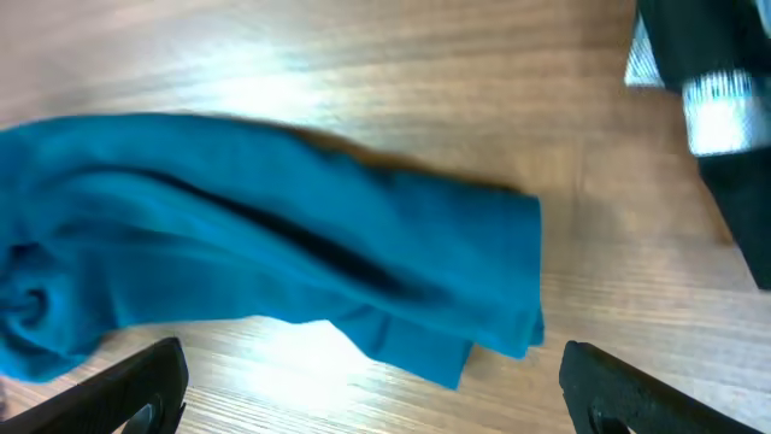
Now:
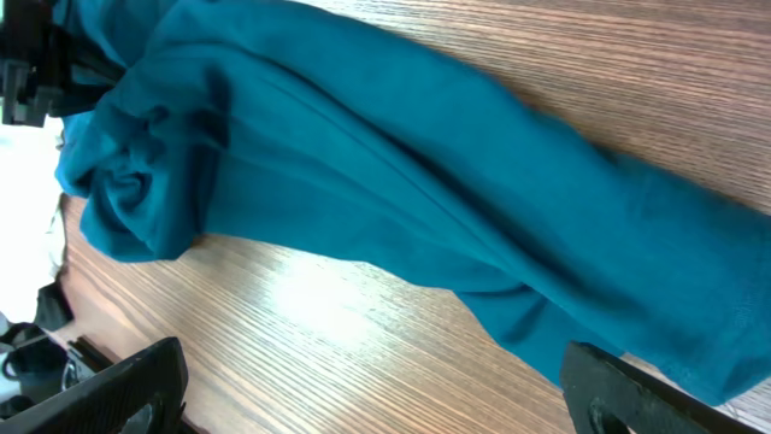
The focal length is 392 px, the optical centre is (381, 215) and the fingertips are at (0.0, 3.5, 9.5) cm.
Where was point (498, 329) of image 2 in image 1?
[365, 343]
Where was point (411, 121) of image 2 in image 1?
[247, 184]
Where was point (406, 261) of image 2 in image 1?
[284, 304]
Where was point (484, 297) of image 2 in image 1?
[349, 318]
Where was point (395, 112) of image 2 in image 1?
[234, 180]
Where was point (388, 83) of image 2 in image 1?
[222, 159]
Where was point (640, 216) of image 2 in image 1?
[422, 216]
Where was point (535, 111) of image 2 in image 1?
[330, 153]
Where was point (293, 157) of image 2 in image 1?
[167, 236]
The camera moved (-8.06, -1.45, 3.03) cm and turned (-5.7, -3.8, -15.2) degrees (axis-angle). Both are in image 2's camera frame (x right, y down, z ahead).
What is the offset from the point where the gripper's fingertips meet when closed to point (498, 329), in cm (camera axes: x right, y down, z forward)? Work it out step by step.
Match in image 1: (365, 343)
Lens distortion: small
With the camera's turn undone = (365, 343) rotated by (5.7, 3.8, 15.2) degrees = (364, 296)
Disparity in x = 364 - 498 = -134 px
Pixels from centre = 364 - 381 = -17 px
Depth = (focal length * move right - pixels from centre * move ahead) / disparity = (392 * (-8.06) - (-17) * 3.03) / (-134) = (-3159.52 - (-51.51)) / (-134) = -3108.01 / (-134) = 23.2 cm
Right of the camera = (x - centre x) * depth / focal length = (498 - 381) * 23.2 / 392 = 6.9 cm
Down from the camera = (y - centre y) * depth / focal length = (329 - 215) * 23.2 / 392 = 6.7 cm
From the fingertips = (right, down, depth) - fingertips = (6.9, 6.7, 23.2) - (0.0, 3.5, 9.5) = (6.9, 3.2, 13.7) cm
Between the fingers? no
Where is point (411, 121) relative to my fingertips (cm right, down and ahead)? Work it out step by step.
Match in image 1: (247, 184)
Lens distortion: small
With the camera's turn undone = (247, 184) rotated by (5.7, 3.8, 15.2) degrees = (291, 115)
Disparity in x = 291 - 411 = -120 px
Pixels from centre = 291 - 381 = -90 px
Depth = (focal length * move right - pixels from centre * move ahead) / disparity = (392 * (-8.06) - (-90) * 3.03) / (-120) = (-3159.52 - (-272.7)) / (-120) = -2886.82 / (-120) = 24.1 cm
Right of the camera = (x - centre x) * depth / focal length = (411 - 381) * 24.1 / 392 = 1.8 cm
Down from the camera = (y - centre y) * depth / focal length = (121 - 215) * 24.1 / 392 = -5.8 cm
From the fingertips = (right, down, depth) - fingertips = (1.8, -5.8, 24.1) - (0.0, 3.5, 9.5) = (1.8, -9.3, 14.6) cm
Between the fingers? no
